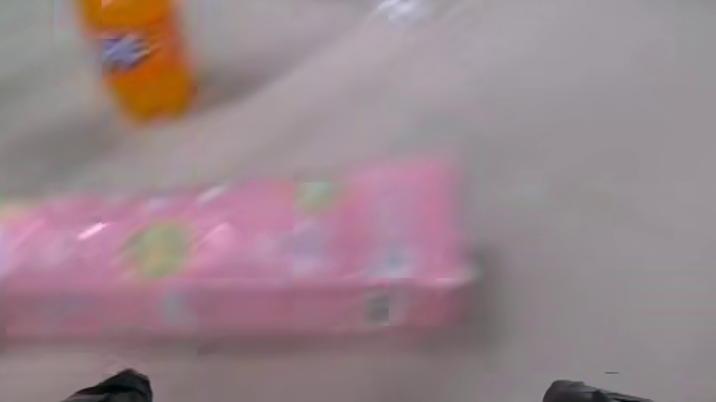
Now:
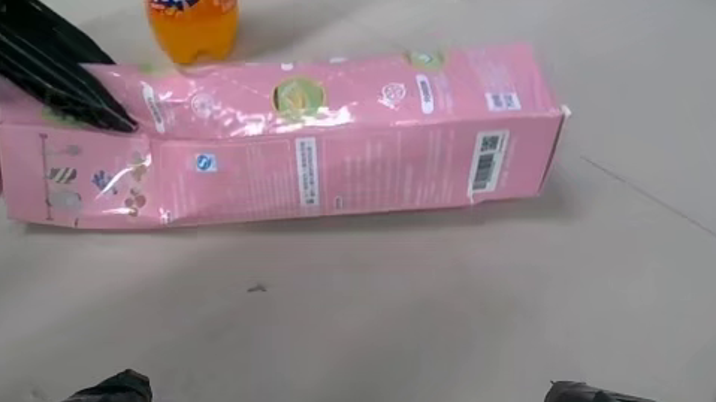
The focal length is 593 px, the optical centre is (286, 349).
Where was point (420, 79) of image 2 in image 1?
moved
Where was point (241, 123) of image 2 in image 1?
moved
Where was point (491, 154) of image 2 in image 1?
moved
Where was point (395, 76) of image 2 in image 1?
moved
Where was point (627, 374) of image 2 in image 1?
out of view
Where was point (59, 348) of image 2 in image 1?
out of view
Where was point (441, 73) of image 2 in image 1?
moved
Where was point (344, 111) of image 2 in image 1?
moved
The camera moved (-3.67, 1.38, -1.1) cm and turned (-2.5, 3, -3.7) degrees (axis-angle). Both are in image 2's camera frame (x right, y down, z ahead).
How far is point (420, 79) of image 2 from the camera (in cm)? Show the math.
Match in image 1: it moved, so can't triangulate
Depth: about 26.7 cm
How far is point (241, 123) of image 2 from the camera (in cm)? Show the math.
Match in image 1: it moved, so can't triangulate
Depth: about 26.5 cm
